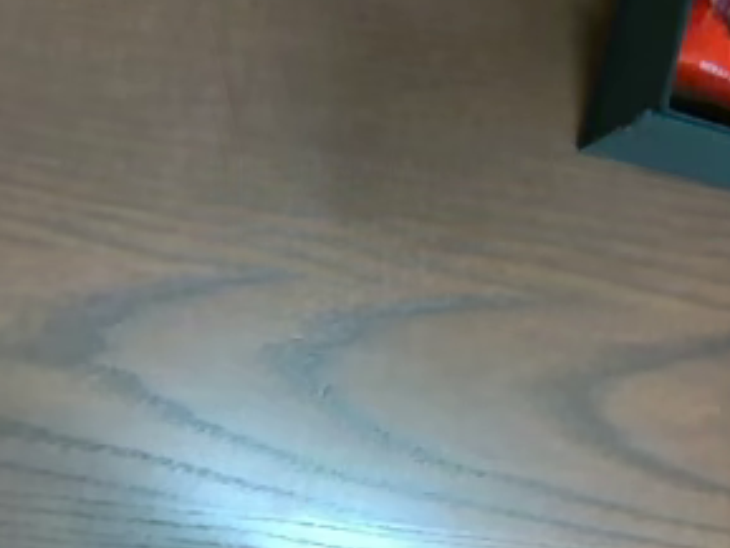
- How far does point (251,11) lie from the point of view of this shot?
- Approximately 32.9cm.
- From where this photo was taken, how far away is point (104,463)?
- It's about 32.7cm away.
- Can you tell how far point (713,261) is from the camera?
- 33.2cm or so.
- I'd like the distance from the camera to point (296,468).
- Close to 32.9cm.
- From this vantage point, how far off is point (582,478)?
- Point (582,478) sits about 33.1cm away.
